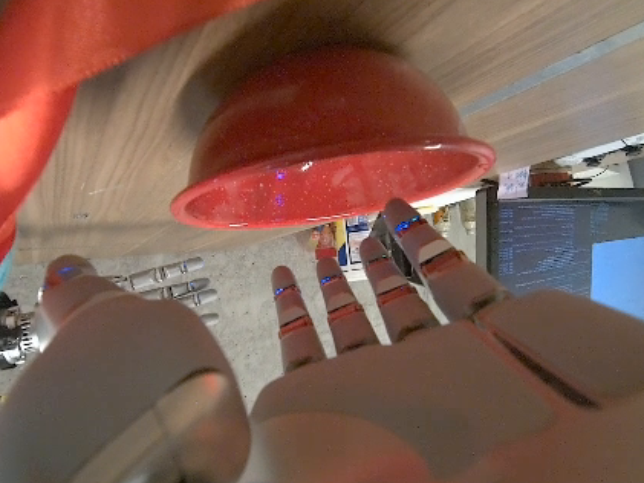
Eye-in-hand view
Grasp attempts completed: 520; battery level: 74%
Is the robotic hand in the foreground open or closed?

Open, with fingers extended

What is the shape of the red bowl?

Round and roughly hemispherical

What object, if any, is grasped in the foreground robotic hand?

No object is grasped

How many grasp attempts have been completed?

A total of 520 grasp attempts have been completed.

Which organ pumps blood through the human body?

The heart pumps blood through the human body.

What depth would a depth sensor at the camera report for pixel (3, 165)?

~7.2 cm.

